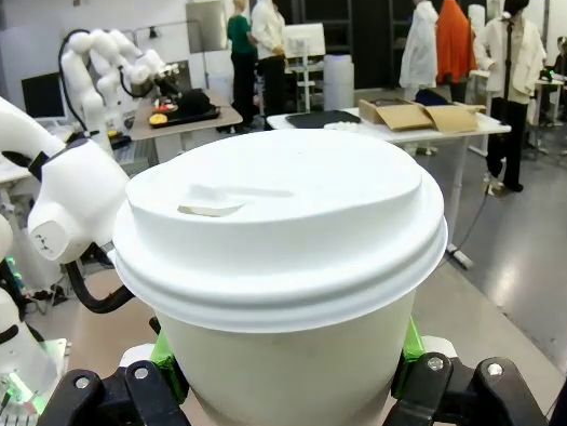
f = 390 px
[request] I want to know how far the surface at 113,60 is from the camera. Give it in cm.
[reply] Looks like 197.4 cm.
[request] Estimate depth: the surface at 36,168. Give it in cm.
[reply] The surface at 36,168 sits about 52.7 cm away.
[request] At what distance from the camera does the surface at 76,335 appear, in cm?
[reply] 68.7 cm.
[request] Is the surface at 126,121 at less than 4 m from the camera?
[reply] yes
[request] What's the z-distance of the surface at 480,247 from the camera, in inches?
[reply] Somewhere near 94.2 in.
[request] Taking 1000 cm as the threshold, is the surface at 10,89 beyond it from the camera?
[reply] no
